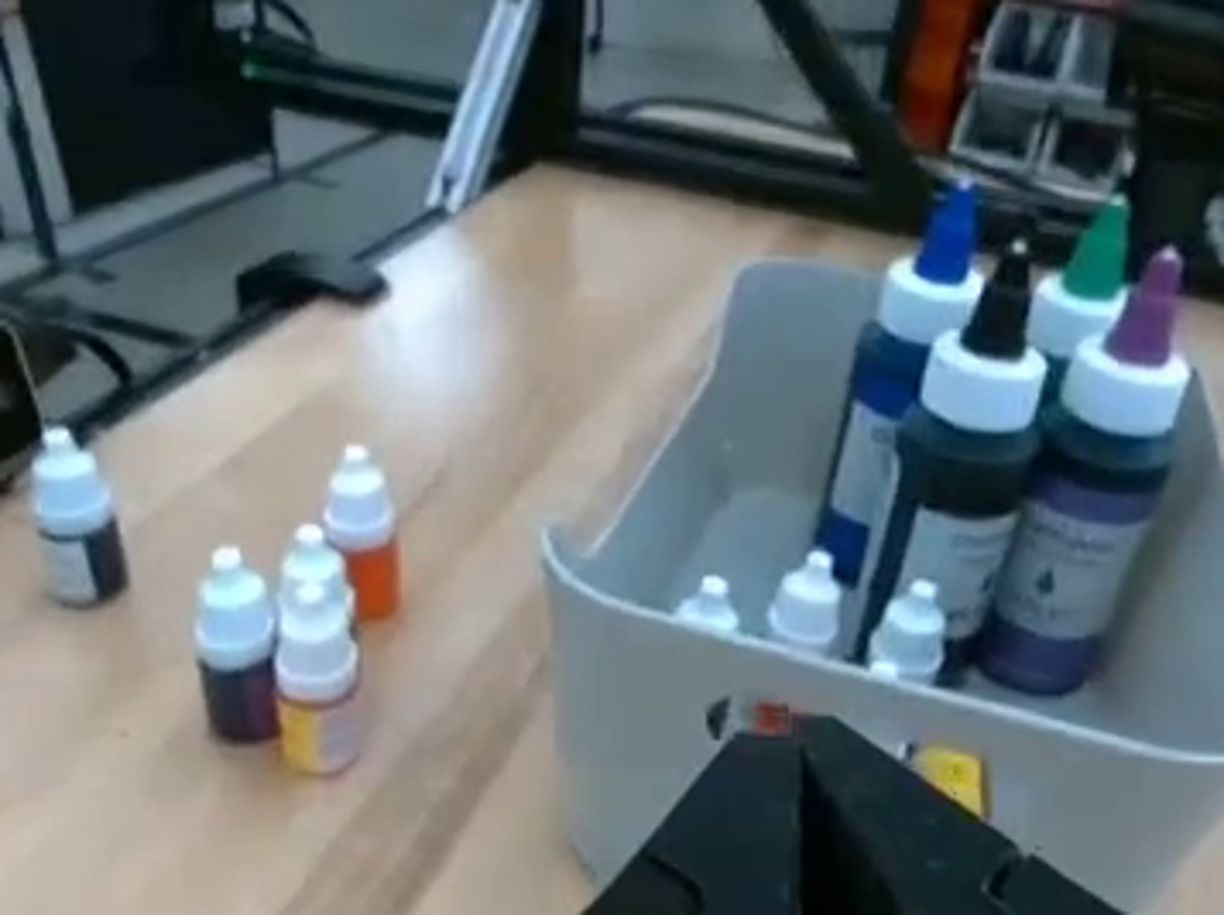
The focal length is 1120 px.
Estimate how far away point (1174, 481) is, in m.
0.287
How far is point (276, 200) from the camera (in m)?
2.859
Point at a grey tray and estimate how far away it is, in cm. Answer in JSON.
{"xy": [1126, 762], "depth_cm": 17.2}
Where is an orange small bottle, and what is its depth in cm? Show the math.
Pixel: (361, 512)
Endpoints: (341, 459), (387, 614)
Size in pixels = √((387 − 341)² + (614 − 459)²) = 162 px
Physical size ≈ 4.5 cm
Distance = focal length × physical size ÷ size in pixels = 1120 × 4.5 ÷ 162 = 31.1 cm
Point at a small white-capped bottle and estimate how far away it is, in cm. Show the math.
Pixel: (73, 498)
Endpoints: (58, 425), (92, 604)
Size in pixels = √((92 − 58)² + (604 − 425)²) = 182 px
Physical size ≈ 4.8 cm
Distance = focal length × physical size ÷ size in pixels = 1120 × 4.8 ÷ 182 = 29.5 cm
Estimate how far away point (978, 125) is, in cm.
208.4
